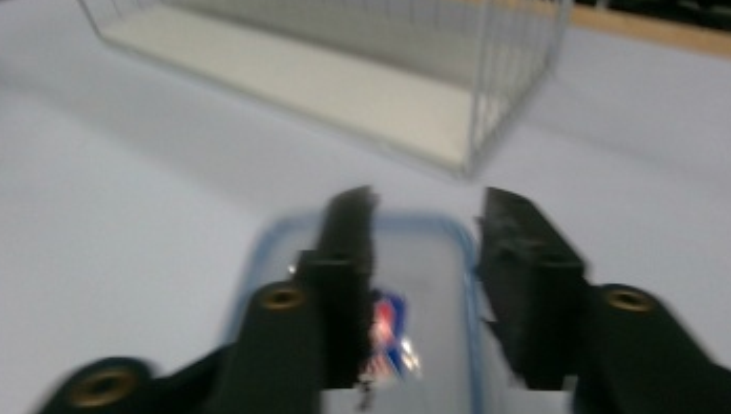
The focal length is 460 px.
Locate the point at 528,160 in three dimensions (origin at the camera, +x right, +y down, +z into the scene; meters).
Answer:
(0.104, -0.029, 0.287)

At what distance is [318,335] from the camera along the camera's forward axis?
65 mm

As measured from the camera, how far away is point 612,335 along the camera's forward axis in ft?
0.20

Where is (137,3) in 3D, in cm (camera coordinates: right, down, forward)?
(-25.8, -23.1, 52.2)

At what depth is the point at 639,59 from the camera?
0.37 meters

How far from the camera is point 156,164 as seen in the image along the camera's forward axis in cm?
31.6

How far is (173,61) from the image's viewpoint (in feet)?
1.30

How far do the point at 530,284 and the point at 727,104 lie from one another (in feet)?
1.14

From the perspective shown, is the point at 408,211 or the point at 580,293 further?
the point at 408,211

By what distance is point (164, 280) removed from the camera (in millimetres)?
246

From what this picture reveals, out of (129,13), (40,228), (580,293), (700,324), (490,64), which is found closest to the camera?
(580,293)

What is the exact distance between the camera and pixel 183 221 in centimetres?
27.5

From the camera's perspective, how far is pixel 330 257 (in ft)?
0.26

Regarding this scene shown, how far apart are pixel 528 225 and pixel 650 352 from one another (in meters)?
0.03

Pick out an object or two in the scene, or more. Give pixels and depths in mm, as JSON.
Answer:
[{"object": "box", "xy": [406, 343], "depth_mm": 207}, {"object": "rack", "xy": [356, 59], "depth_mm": 368}]

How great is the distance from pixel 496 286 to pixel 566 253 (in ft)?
0.06

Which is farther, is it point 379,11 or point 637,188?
point 379,11
